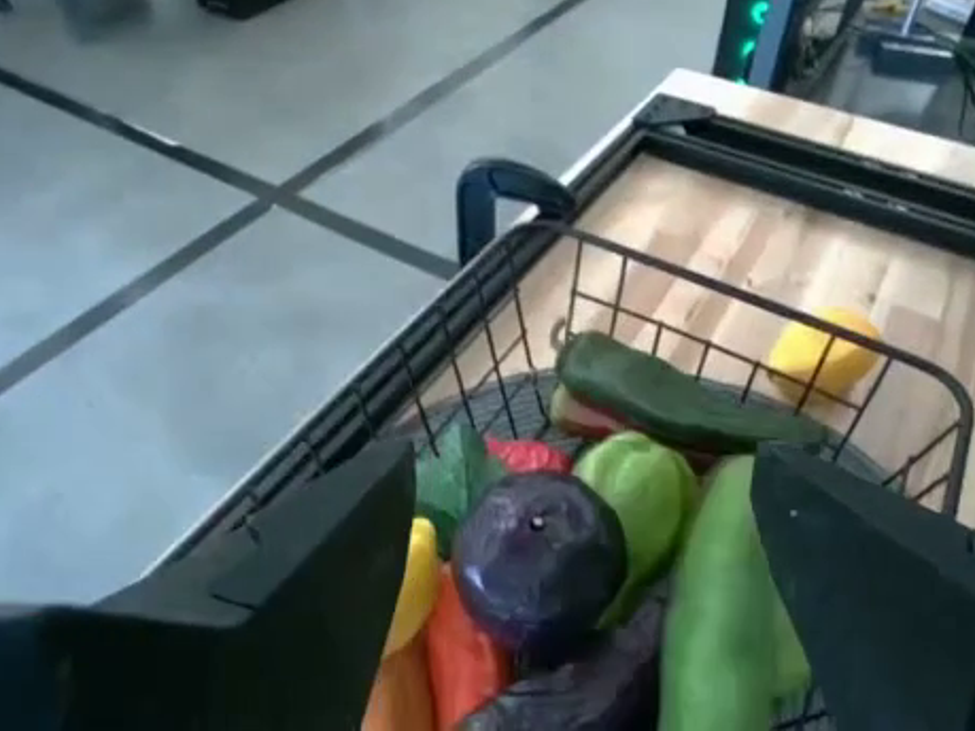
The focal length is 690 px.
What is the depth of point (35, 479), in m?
1.365
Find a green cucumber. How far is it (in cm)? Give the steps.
Pixel: (623, 381)
Endpoints: (671, 446), (697, 383)
Apparent size = √((697 - 671)² + (446 - 383)²) = 68 px
Actual size ≈ 3.2 cm
Depth = focal length × actual size / apparent size = 690 × 3.2 / 68 = 32.5 cm
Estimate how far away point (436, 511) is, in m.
0.312
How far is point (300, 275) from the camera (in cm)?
180.4
